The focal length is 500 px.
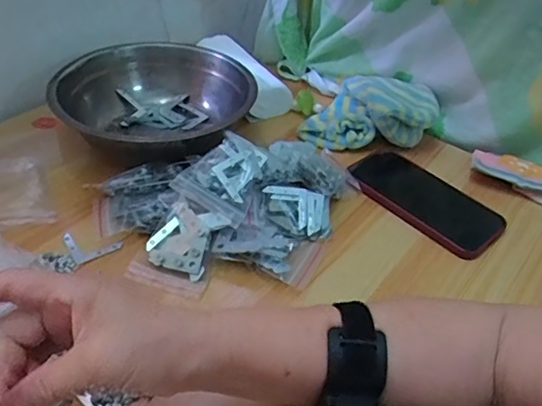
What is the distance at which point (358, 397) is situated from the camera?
0.298m

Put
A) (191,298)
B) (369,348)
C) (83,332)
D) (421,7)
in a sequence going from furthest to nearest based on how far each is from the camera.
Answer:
(421,7)
(191,298)
(369,348)
(83,332)

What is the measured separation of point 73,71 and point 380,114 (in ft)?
1.086

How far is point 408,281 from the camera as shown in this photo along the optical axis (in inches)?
17.40

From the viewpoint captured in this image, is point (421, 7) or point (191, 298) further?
point (421, 7)

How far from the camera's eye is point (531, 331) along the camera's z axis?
0.300 m

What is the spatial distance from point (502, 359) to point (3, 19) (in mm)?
597

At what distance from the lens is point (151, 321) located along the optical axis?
0.276 m

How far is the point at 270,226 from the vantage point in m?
0.465

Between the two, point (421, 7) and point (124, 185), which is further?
point (421, 7)

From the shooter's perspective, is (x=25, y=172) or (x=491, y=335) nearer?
(x=491, y=335)

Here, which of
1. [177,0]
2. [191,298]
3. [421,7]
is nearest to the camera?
[191,298]

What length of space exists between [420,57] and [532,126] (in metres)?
0.155

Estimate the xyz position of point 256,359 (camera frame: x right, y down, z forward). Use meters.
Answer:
(-0.008, 0.089, 0.288)

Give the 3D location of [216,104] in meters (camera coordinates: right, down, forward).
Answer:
(-0.066, -0.121, 0.620)

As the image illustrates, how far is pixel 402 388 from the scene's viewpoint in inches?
12.17

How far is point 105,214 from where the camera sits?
474 mm

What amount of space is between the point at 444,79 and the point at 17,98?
0.510 metres

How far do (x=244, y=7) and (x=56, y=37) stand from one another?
0.948 ft

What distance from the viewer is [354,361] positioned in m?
0.299

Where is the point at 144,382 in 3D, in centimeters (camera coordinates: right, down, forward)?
(-6.6, 9.4, 26.7)

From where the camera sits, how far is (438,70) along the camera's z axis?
60.6 centimetres

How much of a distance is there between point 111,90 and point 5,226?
232 millimetres
